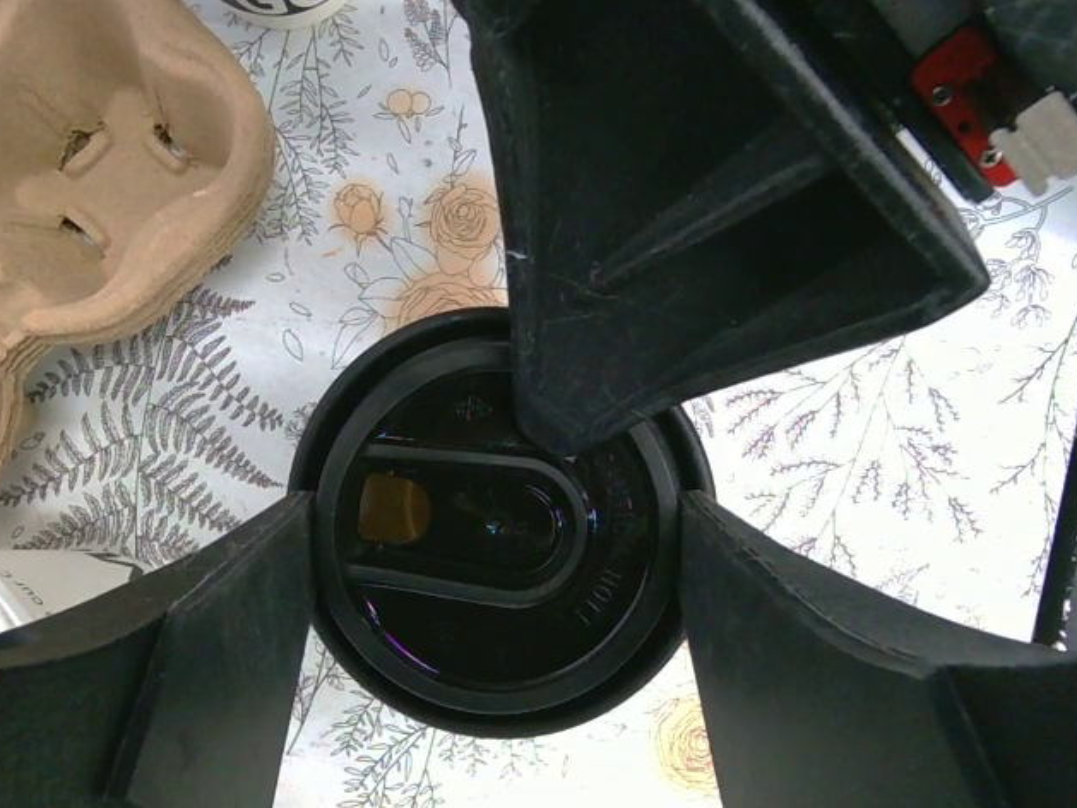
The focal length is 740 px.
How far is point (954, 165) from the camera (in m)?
0.086
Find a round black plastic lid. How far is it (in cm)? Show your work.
Position in the image: (495, 546)
Opposite edges: (309, 428), (680, 641)
Apparent span = sqrt((680 - 309)^2 + (641 - 428)^2) = 428 px
Actual span: about 8.5 cm
Distance = focal length * actual span / apparent span = 740 * 8.5 / 428 = 14.7 cm
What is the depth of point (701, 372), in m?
0.115
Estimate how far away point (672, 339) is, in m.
0.115
